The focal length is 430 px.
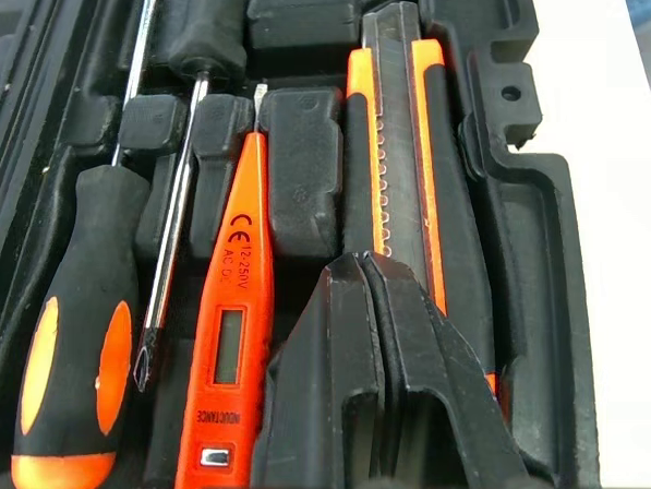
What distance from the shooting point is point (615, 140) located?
0.129 metres

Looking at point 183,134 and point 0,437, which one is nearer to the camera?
point 0,437

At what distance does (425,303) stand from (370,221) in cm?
3.9

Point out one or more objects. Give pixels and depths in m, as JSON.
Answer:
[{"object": "orange-black utility knife", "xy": [398, 145], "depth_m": 0.116}, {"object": "orange-and-black handled screwdriver", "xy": [72, 365], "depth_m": 0.098}, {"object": "small all-orange screwdriver", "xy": [233, 343], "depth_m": 0.098}]

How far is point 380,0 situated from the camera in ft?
0.462

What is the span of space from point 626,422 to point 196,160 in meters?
0.130

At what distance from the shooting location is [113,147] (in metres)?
0.129

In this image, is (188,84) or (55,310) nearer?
(55,310)

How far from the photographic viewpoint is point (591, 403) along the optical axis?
0.283 ft

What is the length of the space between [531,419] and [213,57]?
130 millimetres

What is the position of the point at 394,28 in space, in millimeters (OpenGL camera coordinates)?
(21, 67, -132)

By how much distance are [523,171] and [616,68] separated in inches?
2.76

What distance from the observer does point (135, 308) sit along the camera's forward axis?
0.111 metres

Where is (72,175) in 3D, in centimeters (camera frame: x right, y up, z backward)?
(-7.4, 2.0, -12.6)

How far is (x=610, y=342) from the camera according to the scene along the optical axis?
109mm

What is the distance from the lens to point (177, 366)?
0.351 ft

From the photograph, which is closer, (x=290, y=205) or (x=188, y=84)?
(x=290, y=205)

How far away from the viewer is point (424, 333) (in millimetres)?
66
